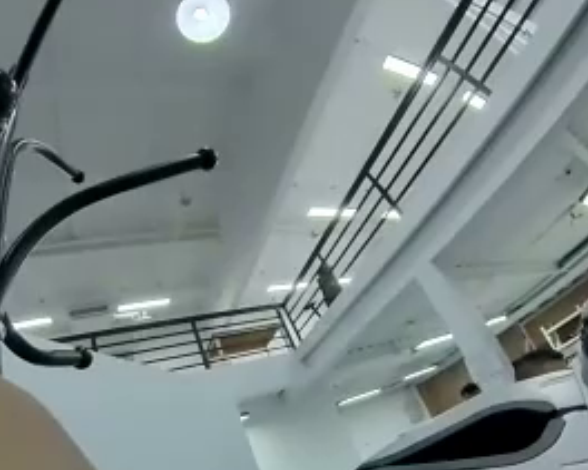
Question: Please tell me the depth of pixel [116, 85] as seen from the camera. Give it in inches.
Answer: 166.8 inches

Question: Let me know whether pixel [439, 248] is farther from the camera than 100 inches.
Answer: yes

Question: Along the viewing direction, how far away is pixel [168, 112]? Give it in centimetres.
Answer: 484.6 centimetres

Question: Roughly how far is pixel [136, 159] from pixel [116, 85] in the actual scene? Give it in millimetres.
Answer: 1197 millimetres

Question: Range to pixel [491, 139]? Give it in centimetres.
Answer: 310.9 centimetres

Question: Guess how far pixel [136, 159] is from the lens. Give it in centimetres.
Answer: 507.9 centimetres

